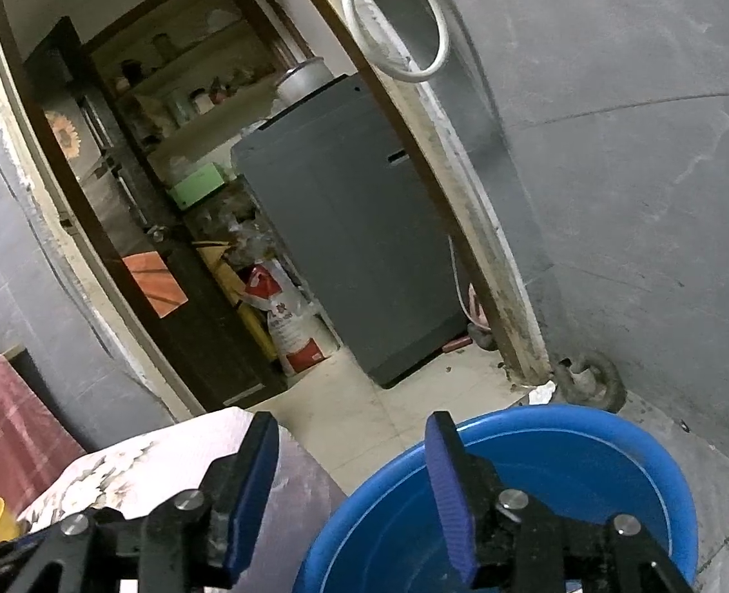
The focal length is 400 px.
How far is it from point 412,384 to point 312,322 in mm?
631

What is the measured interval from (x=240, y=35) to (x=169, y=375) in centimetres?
176.9

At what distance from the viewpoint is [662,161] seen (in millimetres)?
367

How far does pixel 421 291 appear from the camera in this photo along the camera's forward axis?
1147 mm

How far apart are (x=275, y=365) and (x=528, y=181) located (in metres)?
1.290

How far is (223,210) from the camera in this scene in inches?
66.52

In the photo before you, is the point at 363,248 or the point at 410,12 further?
the point at 363,248

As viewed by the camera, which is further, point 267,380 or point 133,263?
point 267,380

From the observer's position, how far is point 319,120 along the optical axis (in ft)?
3.246

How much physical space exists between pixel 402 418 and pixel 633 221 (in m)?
0.775

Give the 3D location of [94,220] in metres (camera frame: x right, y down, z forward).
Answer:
(-0.568, -0.173, 0.689)

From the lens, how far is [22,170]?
0.538m

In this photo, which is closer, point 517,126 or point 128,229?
point 517,126

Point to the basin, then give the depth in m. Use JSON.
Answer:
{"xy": [579, 477], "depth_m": 0.255}

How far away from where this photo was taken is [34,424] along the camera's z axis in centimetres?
50.7

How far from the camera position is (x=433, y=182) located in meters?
0.780

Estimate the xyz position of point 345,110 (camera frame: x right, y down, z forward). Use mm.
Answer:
(-48, -510, 1002)

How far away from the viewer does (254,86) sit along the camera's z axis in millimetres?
1706
